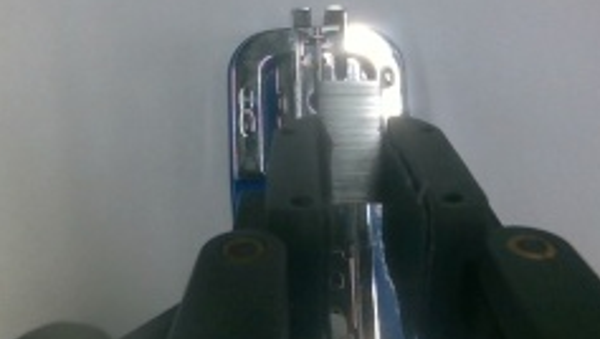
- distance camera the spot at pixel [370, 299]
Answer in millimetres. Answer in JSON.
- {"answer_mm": 131}
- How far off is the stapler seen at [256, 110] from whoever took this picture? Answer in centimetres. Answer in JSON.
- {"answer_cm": 16.5}
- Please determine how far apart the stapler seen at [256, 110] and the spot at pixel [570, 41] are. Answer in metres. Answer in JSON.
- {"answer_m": 0.109}
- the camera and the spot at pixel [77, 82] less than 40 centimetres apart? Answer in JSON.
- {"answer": true}
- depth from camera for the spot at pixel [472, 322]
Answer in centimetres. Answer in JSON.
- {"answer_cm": 7.7}
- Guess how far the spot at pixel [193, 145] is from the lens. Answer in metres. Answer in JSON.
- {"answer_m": 0.180}
